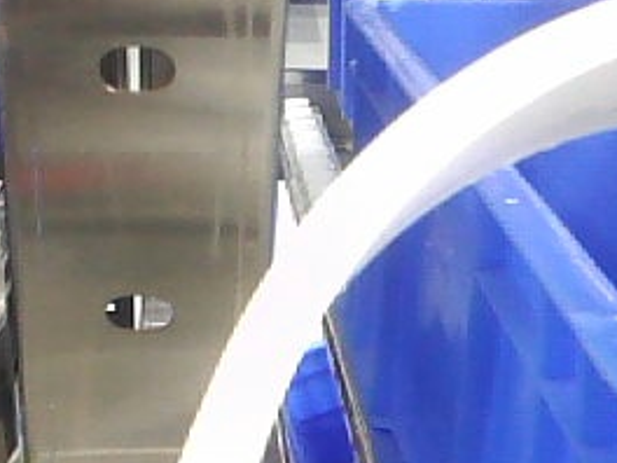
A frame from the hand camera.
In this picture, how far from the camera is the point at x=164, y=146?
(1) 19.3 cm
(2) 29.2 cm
1
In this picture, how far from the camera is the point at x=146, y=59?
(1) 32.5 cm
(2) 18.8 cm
2
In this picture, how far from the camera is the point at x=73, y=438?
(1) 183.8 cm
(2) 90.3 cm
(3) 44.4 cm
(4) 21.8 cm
4
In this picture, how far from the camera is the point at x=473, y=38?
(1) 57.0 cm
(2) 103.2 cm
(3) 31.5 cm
1
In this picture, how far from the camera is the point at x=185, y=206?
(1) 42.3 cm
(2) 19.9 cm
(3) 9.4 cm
2
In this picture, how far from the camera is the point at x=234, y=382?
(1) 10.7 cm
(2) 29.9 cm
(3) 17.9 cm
1
